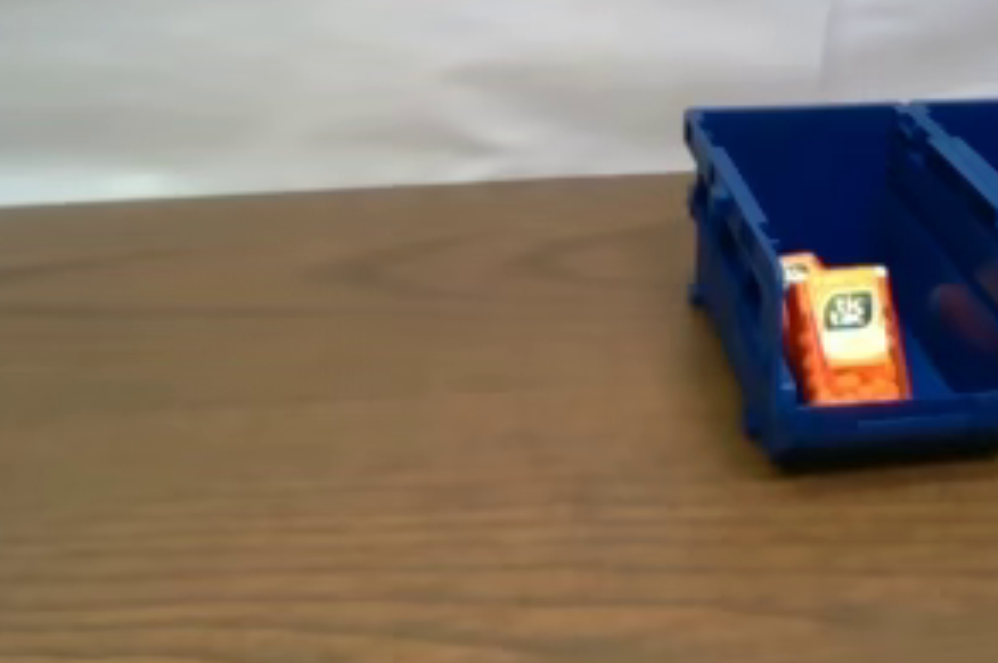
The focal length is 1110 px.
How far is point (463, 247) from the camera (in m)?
0.55
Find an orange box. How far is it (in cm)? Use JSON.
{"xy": [842, 319], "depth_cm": 40.0}
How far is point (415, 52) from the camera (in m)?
0.57
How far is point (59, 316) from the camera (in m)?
0.49
